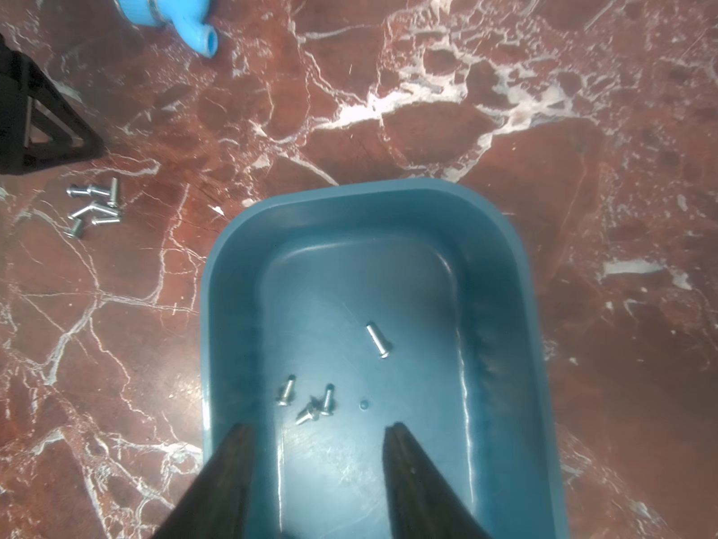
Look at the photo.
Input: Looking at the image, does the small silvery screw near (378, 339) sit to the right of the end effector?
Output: Yes.
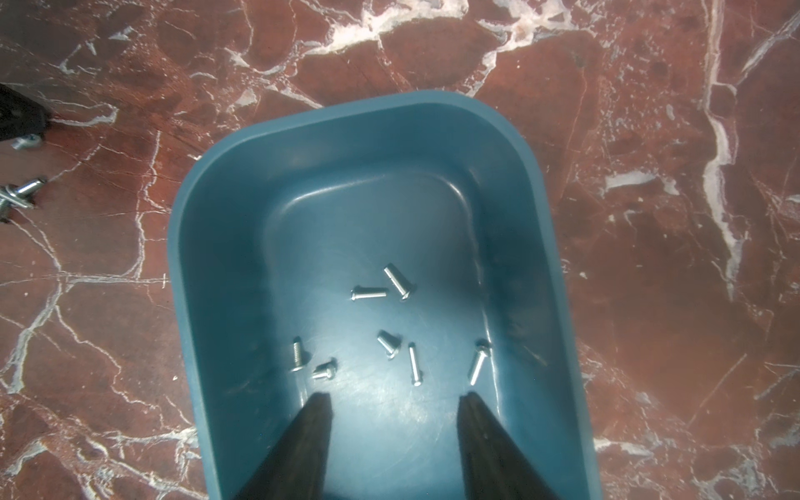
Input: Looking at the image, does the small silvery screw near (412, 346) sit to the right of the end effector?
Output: Yes.
